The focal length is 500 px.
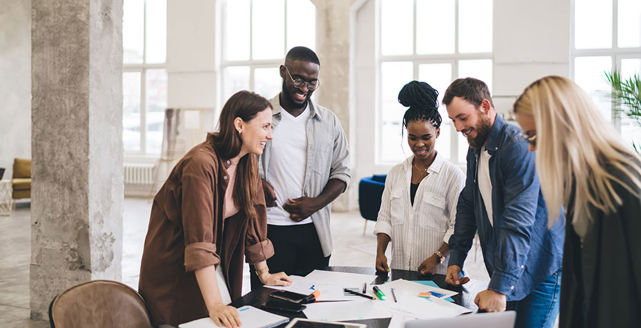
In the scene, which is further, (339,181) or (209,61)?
(209,61)

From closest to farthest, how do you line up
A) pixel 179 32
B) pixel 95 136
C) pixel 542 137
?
1. pixel 542 137
2. pixel 95 136
3. pixel 179 32

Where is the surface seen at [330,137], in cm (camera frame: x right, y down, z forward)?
(6, -15, 276)

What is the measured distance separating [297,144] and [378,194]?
4299 mm

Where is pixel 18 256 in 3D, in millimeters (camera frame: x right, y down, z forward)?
(-3702, 1131, 6066)

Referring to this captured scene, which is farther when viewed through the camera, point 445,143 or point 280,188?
point 445,143

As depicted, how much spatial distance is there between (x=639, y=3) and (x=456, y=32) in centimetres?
324

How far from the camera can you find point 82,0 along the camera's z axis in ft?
11.2

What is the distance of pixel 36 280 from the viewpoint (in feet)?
12.0

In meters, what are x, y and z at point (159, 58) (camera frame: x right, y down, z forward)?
(-3.90, -2.54, 11.98)

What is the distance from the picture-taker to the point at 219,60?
37.2 ft

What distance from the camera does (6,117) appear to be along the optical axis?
10602mm

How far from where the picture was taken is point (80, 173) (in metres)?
3.49

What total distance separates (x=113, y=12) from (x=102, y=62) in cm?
39

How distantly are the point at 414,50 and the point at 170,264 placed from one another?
894 centimetres

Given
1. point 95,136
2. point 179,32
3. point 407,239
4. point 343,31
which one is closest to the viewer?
point 407,239

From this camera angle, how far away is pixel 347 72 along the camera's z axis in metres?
9.63

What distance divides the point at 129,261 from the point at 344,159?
3883 millimetres

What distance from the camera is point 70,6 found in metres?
3.44

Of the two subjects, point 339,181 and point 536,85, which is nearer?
point 536,85

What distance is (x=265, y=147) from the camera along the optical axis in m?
2.63

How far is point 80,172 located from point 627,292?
337 cm

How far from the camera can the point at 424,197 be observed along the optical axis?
239 centimetres
